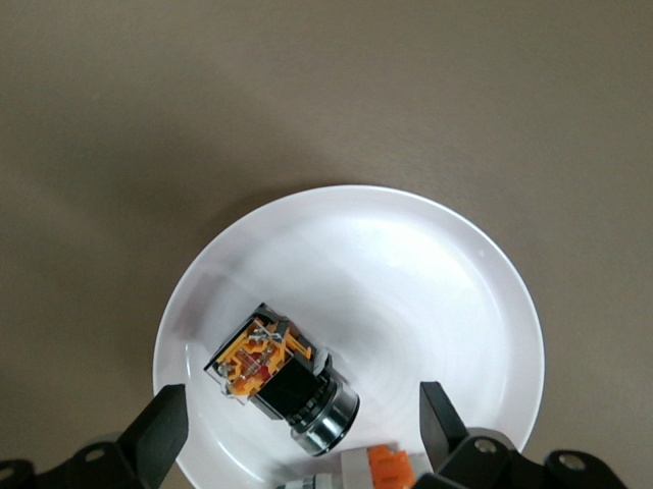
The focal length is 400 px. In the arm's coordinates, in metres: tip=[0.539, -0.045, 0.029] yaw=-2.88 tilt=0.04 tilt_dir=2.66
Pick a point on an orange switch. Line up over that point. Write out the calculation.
Orange switch: pixel (284, 376)
Going straight down, the gripper lands at: (303, 380)
Error right in the image: about -0.008 m
Error up in the image: about 0.001 m
Image right, in the arm's axes = (cos(yaw), sin(yaw)) = (cos(-2.88), sin(-2.88)) = (-0.966, -0.259)
Image up, in the arm's axes = (-sin(yaw), cos(yaw)) = (0.259, -0.966)
Move = error right * image right + error up * image up = -0.008 * (-0.966, -0.259) + 0.001 * (0.259, -0.966) = (0.008, 0.001) m
Goal = tip + move = (0.539, -0.045) + (0.008, 0.001) = (0.547, -0.044) m
Distance to move = sqrt(0.008^2 + 0.001^2) = 0.008 m
Lined up before moving (within 0.02 m)? 0.008 < 0.02, so yes
